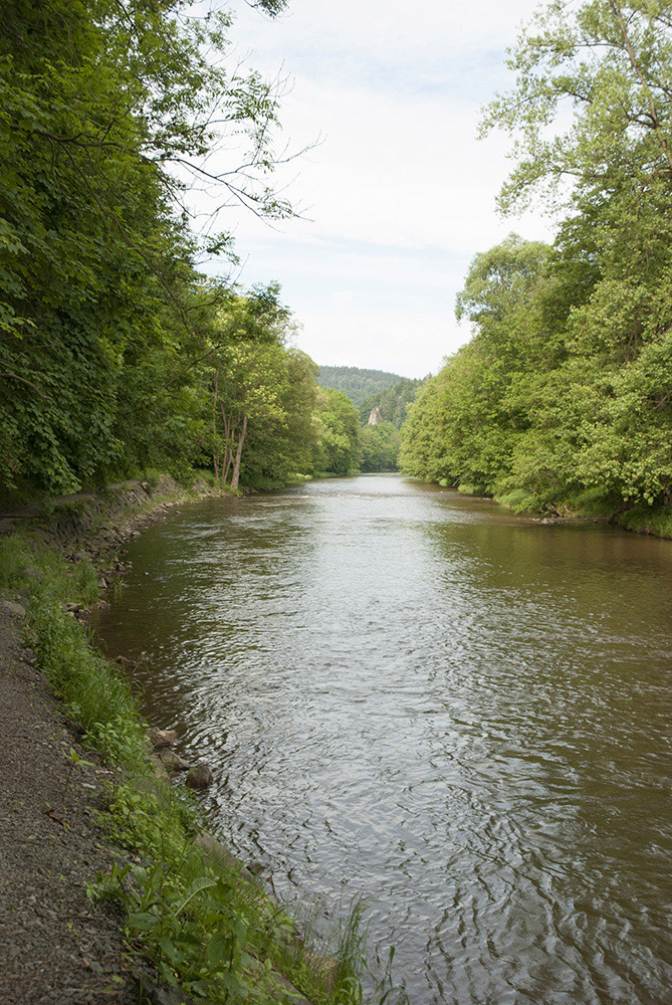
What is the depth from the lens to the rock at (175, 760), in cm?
605.5
